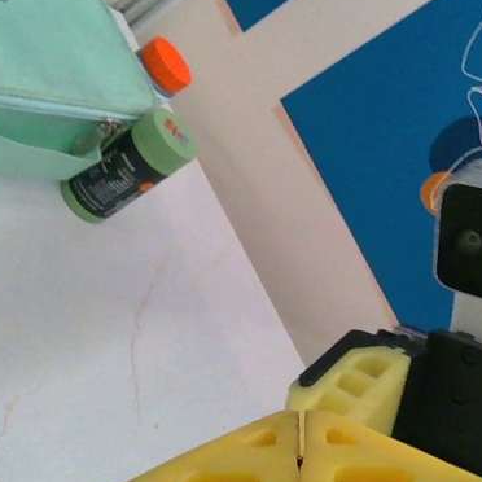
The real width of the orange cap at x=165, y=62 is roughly 4.8 centimetres.
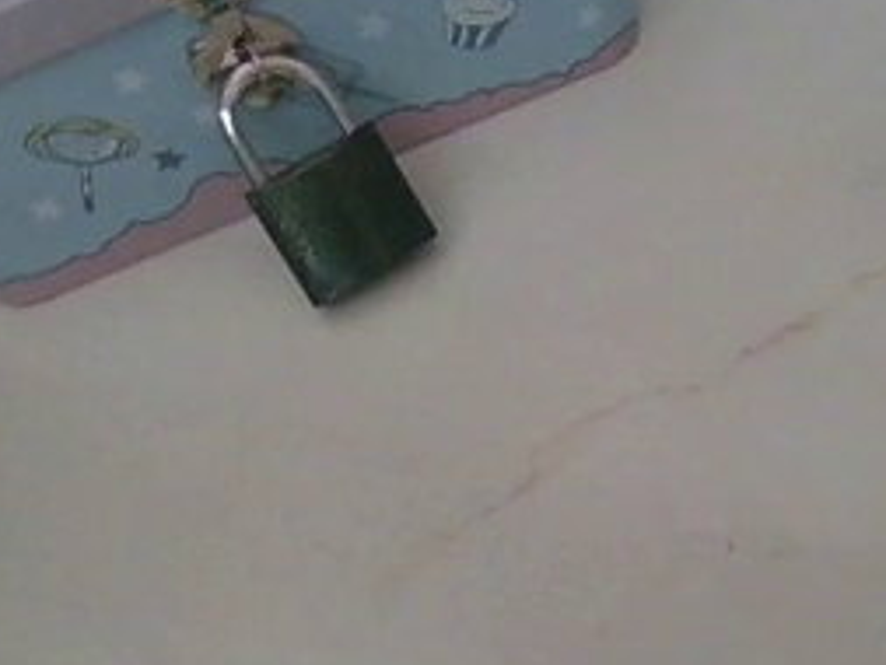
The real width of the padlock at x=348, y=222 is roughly 3.0 centimetres.
